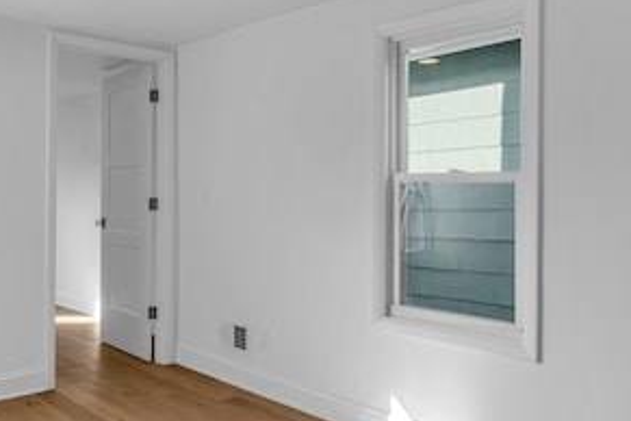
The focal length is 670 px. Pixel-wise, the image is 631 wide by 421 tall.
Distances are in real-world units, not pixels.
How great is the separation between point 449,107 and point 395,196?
52 centimetres

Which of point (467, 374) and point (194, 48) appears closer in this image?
point (467, 374)

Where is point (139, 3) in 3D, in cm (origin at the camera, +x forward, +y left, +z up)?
(353, 96, 113)

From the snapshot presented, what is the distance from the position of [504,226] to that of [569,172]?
1.36 ft

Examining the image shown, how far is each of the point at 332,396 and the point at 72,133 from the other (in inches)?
182

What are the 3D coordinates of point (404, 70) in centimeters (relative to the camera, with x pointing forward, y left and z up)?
(350, -44, 72)

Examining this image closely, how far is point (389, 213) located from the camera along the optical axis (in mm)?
3519

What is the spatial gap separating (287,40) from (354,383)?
197cm

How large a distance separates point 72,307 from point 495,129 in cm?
527

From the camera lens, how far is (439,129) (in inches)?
133

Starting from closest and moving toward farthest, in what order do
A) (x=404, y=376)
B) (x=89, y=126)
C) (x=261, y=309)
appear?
(x=404, y=376), (x=261, y=309), (x=89, y=126)

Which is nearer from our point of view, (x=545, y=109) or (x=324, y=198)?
(x=545, y=109)

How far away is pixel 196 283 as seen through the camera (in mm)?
4552

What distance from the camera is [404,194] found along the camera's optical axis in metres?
3.51

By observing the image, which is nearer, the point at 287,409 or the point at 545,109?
the point at 545,109

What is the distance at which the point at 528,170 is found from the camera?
2.92 meters

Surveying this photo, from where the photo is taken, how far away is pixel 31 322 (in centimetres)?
393

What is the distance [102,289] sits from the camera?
5.35 m

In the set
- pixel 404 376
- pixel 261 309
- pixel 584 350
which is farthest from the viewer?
pixel 261 309

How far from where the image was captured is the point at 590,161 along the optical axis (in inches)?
109

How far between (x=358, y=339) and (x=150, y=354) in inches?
74.8

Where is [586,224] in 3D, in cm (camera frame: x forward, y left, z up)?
(278, -104, -6)

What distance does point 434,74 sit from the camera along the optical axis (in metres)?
3.41
